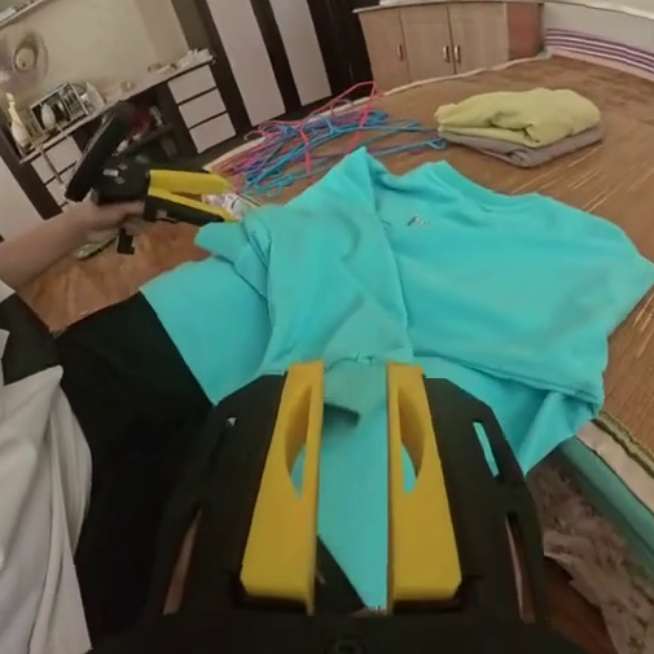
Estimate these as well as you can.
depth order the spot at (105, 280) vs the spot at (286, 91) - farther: the spot at (286, 91)
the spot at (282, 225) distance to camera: 40.8 centimeters
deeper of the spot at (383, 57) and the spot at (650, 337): the spot at (383, 57)
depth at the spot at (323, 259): 38.4 centimeters
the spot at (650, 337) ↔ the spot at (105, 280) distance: 237.0 centimeters
